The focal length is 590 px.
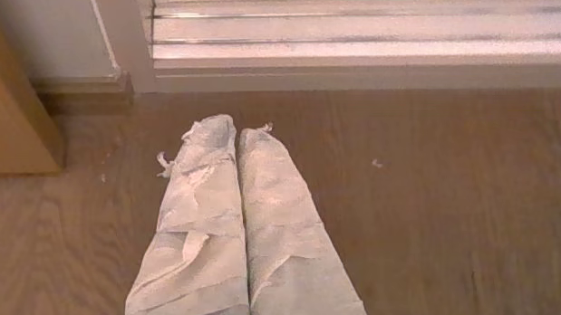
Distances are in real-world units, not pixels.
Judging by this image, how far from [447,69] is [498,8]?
0.102m

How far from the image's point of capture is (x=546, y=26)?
2.681 feet

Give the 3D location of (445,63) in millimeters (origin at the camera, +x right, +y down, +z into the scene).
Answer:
(207, -121, 808)

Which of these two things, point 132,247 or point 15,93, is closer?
point 15,93

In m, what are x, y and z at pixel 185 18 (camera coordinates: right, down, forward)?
(-0.130, -0.188, 0.787)

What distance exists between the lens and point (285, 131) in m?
0.787

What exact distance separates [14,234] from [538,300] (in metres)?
0.640

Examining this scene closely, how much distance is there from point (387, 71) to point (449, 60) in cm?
7.7

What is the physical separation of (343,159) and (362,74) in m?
0.119

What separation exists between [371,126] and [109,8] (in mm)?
380

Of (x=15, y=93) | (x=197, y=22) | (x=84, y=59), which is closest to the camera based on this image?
(x=15, y=93)

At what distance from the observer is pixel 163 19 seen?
0.785 m

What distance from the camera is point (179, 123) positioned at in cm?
79.0

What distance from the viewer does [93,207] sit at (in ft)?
2.413

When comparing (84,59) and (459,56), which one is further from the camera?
(459,56)

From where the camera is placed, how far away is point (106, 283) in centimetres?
69.8

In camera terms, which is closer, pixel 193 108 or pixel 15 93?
pixel 15 93

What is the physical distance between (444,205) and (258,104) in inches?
10.70

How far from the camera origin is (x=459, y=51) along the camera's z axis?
79.6 centimetres

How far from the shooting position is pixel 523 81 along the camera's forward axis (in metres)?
0.853

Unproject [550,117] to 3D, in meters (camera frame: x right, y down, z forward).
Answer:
(0.349, -0.053, 0.848)

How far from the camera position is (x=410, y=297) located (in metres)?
0.727

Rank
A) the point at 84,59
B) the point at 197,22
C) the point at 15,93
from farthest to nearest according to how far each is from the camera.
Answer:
the point at 197,22, the point at 84,59, the point at 15,93
